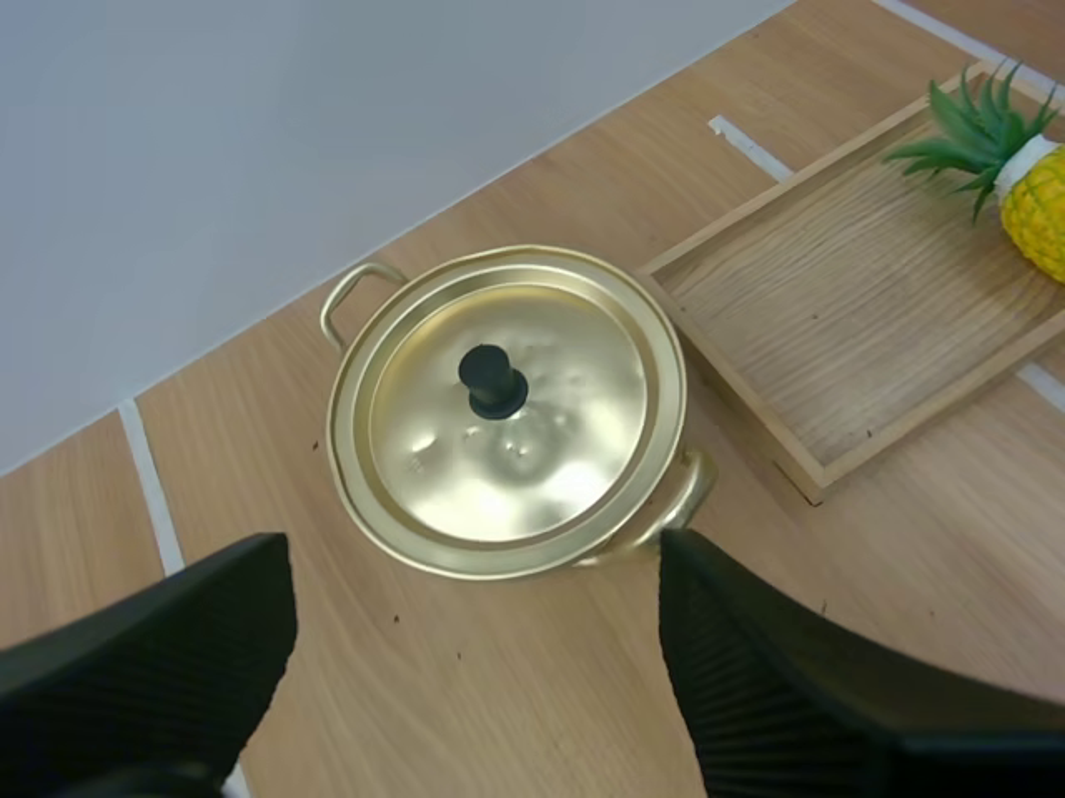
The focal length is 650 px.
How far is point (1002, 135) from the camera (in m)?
0.322
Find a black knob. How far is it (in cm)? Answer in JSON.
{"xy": [496, 386], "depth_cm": 27.7}
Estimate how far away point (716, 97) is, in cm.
45.9
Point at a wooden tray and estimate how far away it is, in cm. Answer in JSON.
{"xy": [844, 306], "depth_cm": 35.6}
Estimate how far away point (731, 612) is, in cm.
8.0
